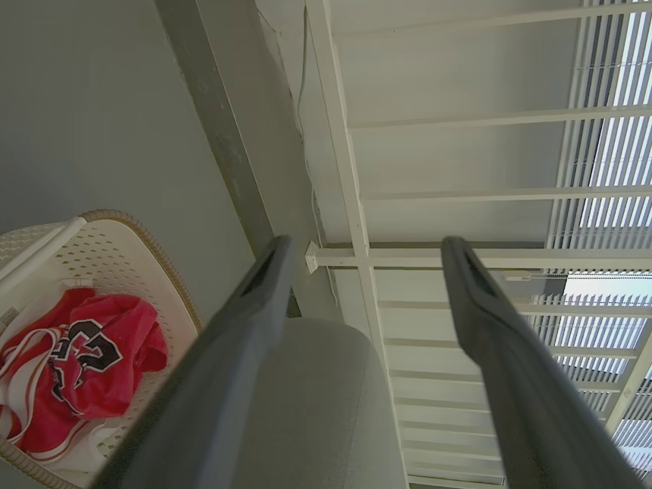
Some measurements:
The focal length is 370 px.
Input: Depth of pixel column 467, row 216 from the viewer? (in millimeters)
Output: Approx. 1123 mm.
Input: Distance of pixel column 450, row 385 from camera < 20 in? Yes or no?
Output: No.
